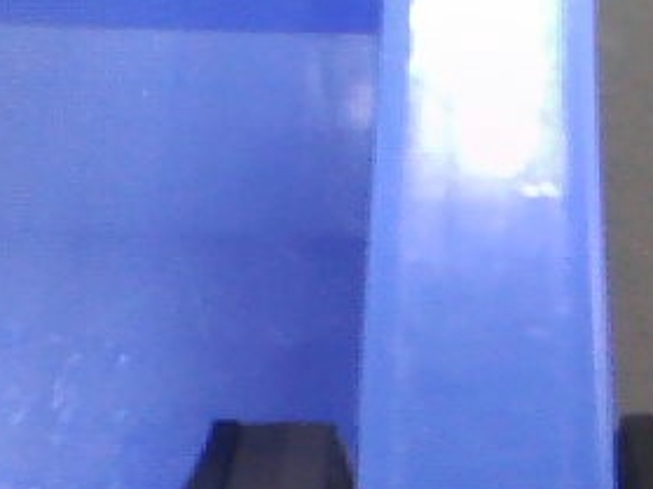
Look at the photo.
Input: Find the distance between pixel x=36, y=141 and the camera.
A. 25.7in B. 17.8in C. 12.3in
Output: C
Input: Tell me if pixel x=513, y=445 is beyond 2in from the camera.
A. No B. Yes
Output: B
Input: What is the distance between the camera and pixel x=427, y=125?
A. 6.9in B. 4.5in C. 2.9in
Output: B
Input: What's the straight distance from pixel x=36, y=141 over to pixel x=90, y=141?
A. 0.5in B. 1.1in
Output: A
